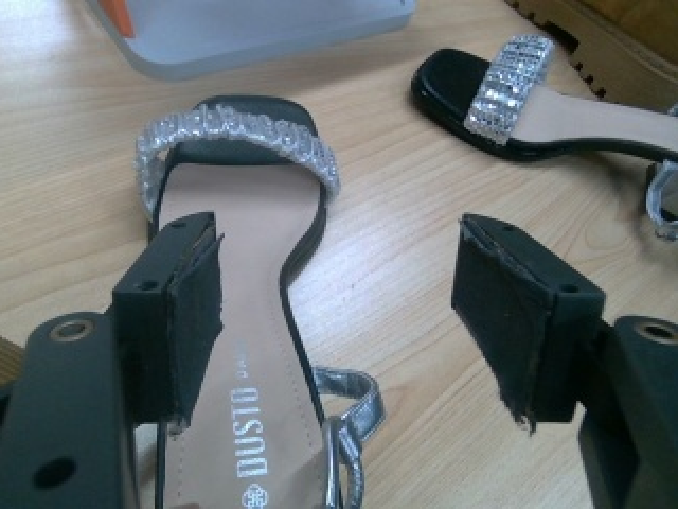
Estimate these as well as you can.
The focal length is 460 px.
Is the thin silver strap at (515, 71)'s width under 2 inches?
1: Yes 2: No
1
What's the distance to the thin silver strap at (515, 71) from the camera position?
1: 20 inches 2: 12 inches
2
